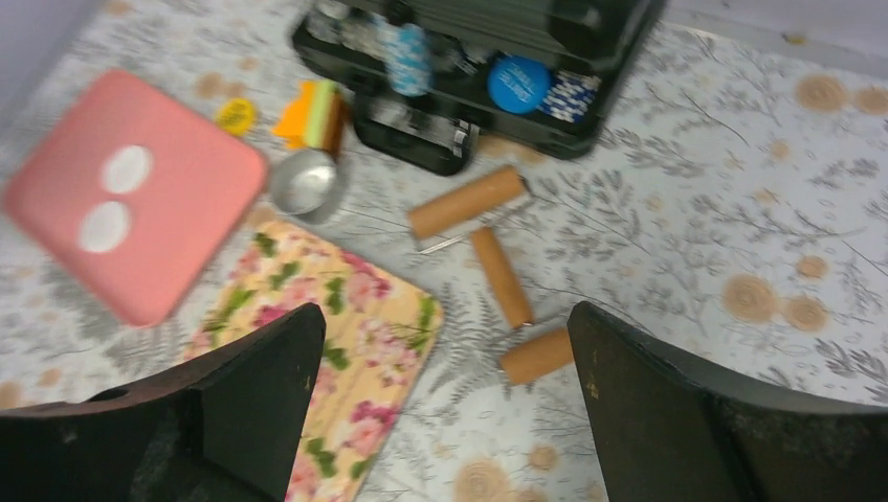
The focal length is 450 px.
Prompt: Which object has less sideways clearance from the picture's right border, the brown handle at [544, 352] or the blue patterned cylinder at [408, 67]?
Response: the brown handle

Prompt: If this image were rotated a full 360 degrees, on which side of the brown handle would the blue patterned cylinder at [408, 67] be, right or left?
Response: left

